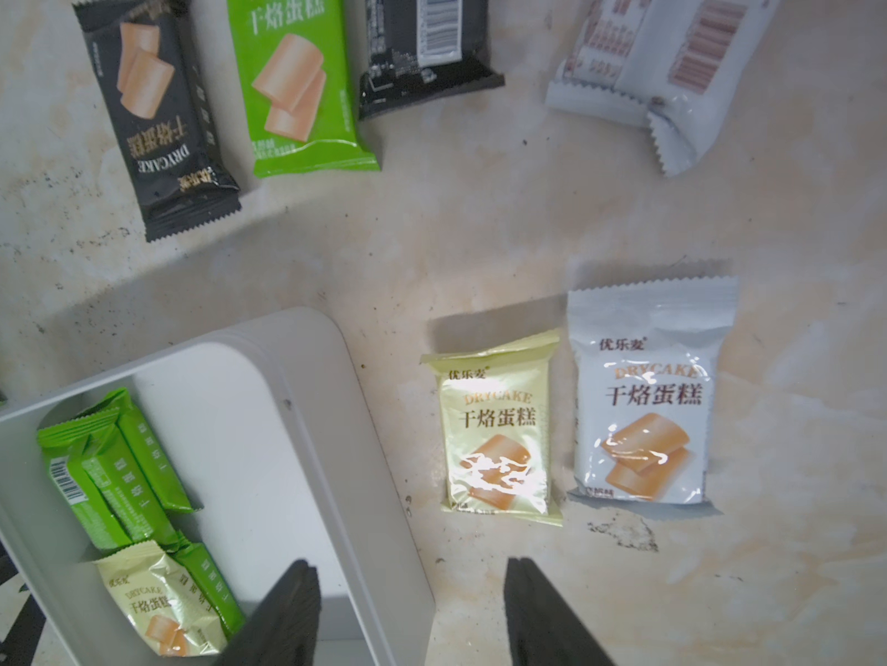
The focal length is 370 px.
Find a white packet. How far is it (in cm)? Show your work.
Pixel: (648, 331)
Edges: (652, 282), (652, 501)
Span in the image = 501 - 282 = 219 px
Physical span: about 7.8 cm
Depth = focal length * physical span / span in the image = 370 * 7.8 / 219 = 13.2 cm
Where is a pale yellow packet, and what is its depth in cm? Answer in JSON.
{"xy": [149, 584], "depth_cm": 20.4}
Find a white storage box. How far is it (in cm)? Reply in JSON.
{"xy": [249, 398], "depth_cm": 19.6}
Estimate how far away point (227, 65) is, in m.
0.16
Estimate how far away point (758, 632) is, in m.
0.17
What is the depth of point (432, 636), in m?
0.21
